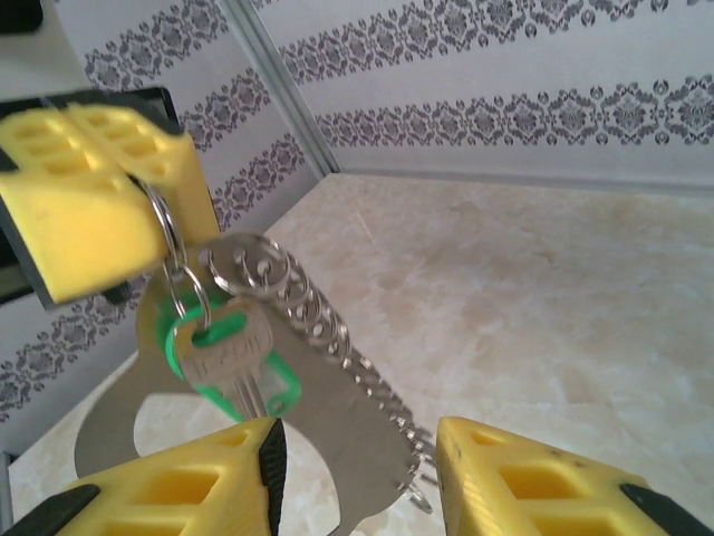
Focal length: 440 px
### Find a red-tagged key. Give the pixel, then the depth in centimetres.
I don't see a red-tagged key.

